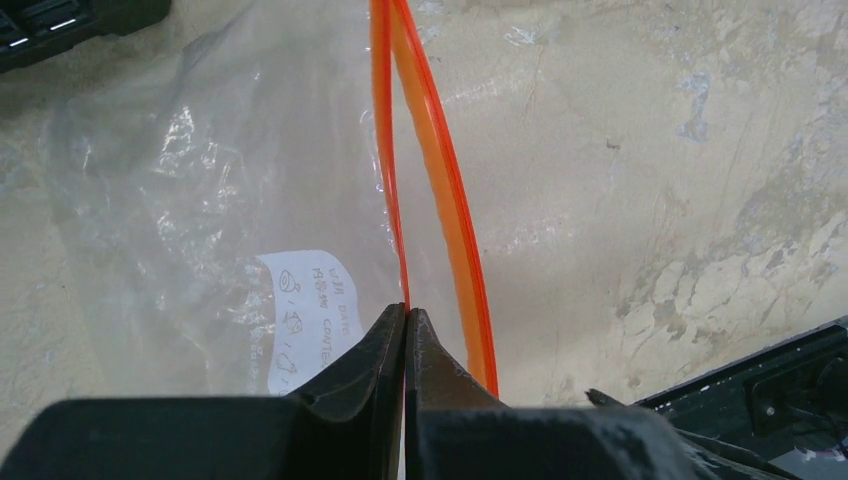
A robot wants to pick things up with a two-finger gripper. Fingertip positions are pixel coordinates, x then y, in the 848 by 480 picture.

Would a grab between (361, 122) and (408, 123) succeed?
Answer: No

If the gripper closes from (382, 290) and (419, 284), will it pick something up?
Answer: No

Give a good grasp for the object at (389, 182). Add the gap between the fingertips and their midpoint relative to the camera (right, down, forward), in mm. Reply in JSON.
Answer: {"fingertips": [[368, 211], [414, 206]], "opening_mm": 35, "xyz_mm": [-29, -25, 329]}

